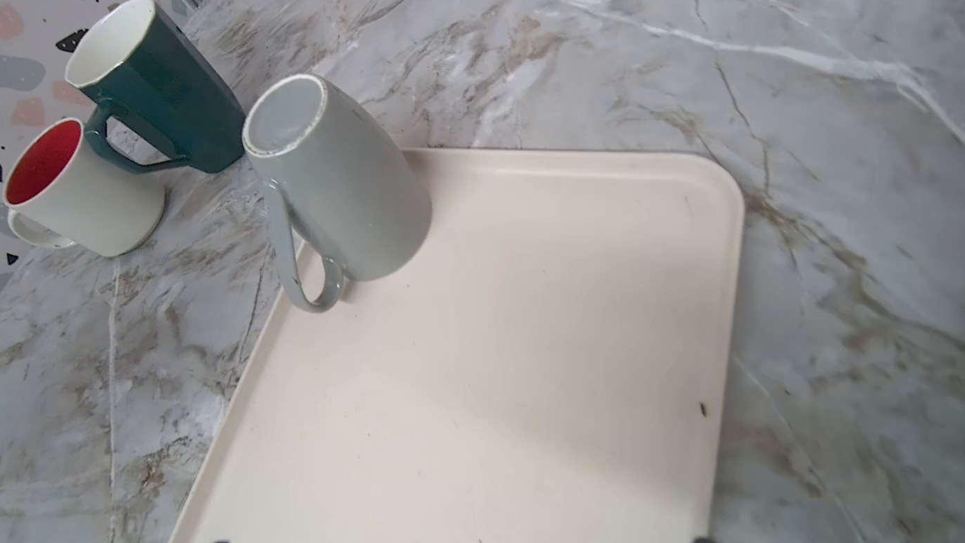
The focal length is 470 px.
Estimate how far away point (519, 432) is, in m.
0.240
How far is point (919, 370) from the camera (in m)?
0.195
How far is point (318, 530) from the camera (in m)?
0.257
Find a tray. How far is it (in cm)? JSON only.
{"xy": [454, 485], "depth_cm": 24.1}
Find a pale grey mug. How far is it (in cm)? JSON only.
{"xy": [343, 191], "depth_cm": 25.1}
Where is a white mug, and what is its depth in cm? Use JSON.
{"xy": [96, 205], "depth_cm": 38.0}
